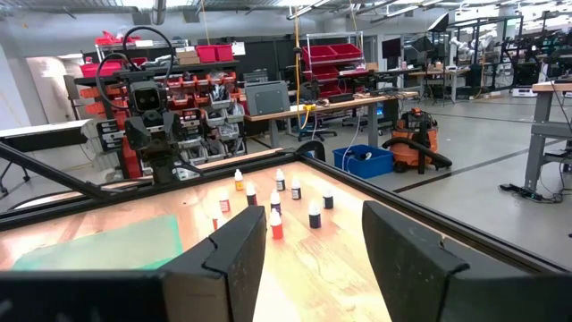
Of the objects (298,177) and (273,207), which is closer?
(273,207)

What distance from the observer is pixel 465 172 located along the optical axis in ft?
8.918

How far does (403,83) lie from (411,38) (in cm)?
81.3

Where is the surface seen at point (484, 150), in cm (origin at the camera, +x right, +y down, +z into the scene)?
(222.1, -13.4, 321.6)

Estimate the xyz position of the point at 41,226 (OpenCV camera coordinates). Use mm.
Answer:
(-508, 132, 588)

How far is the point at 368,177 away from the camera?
2.834 metres

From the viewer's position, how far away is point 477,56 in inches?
199.96

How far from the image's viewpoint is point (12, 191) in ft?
10.998

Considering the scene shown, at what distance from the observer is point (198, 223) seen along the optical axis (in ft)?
1.761

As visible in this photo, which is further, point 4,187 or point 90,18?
point 90,18

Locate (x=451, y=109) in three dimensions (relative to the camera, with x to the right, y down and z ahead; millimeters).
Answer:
(3088, -997, 5384)

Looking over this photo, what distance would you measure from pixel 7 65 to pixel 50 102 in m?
0.660

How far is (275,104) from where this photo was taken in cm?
247.7

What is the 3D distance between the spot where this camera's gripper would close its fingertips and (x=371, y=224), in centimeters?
2.2

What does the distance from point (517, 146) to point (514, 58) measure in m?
2.583

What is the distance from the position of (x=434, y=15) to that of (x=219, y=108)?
5.049 m

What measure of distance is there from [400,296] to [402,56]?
5048mm

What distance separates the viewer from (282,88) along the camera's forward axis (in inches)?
97.34

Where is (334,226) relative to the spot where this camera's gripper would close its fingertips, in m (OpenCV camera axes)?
(0.067, 0.087, 0.364)

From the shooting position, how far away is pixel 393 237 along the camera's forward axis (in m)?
0.081

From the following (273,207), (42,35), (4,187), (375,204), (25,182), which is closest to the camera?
(375,204)

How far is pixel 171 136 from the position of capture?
1.783 ft

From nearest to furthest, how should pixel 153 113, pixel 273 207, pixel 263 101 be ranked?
pixel 273 207 < pixel 153 113 < pixel 263 101

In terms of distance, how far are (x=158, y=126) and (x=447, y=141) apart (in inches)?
154.85

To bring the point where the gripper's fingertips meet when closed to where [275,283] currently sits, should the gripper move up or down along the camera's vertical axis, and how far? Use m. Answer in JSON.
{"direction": "down", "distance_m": 0.133}

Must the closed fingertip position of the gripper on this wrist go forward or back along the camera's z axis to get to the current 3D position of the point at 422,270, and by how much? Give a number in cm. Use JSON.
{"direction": "back", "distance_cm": 4.1}

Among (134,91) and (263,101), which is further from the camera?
(263,101)
